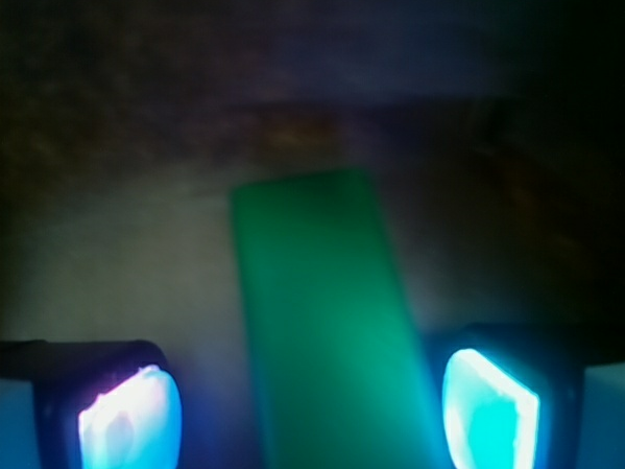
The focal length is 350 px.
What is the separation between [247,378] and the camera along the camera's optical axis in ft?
0.229

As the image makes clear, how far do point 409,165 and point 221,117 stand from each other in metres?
0.046

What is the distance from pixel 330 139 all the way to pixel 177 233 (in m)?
0.042

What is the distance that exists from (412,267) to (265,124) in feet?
0.152

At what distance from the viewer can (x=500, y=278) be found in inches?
3.05

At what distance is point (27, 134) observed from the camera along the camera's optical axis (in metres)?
0.068

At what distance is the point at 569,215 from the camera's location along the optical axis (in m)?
0.075

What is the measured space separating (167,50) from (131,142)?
2.4 centimetres

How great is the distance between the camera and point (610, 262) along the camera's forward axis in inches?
2.85

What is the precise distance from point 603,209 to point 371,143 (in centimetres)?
5.1

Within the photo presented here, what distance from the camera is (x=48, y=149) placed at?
0.071 m

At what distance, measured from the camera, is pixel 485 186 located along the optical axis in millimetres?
83

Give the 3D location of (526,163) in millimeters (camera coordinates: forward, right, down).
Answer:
(77, 48, -16)

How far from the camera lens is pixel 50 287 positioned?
0.242 ft

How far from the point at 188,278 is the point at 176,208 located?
0.68 inches

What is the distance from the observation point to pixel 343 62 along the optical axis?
6.4 centimetres

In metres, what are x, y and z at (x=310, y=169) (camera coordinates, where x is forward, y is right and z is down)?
(0.084, 0.000, -0.016)

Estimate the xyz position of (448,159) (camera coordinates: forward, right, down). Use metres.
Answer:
(0.085, 0.033, -0.018)
